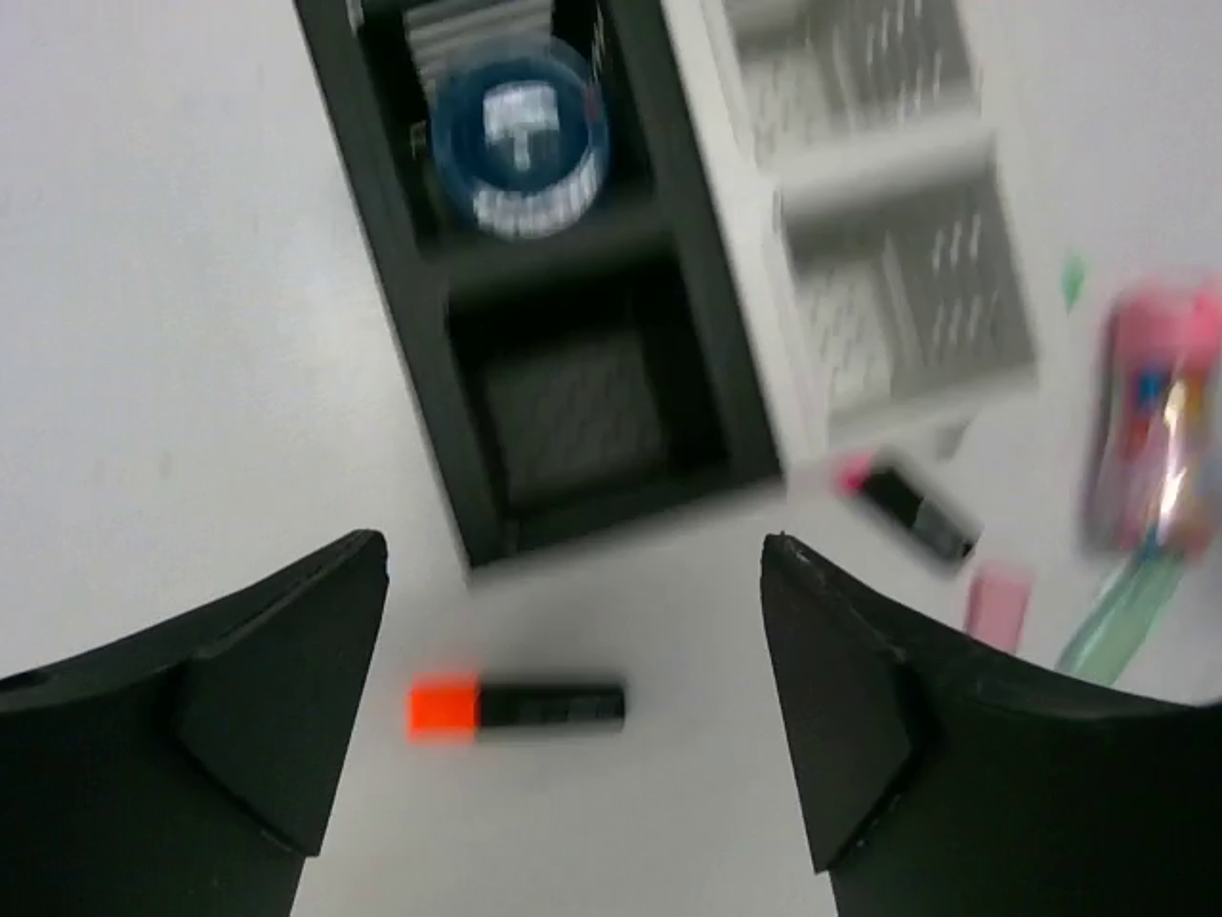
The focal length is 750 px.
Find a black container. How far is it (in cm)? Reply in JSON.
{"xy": [573, 363], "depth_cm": 34.7}
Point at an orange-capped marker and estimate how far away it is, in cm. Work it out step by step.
Pixel: (516, 707)
Edges: (407, 710), (623, 694)
Size in the image = √((623 - 407)² + (710 - 694)²) = 217 px
Physical size ≈ 10.2 cm
Distance = focal length · physical size / size in the image = 750 · 10.2 / 217 = 35.3 cm
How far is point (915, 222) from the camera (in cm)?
29.8
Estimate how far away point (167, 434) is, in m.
0.348
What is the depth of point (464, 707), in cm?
35.3
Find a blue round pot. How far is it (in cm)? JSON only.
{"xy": [518, 130], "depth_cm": 25.2}
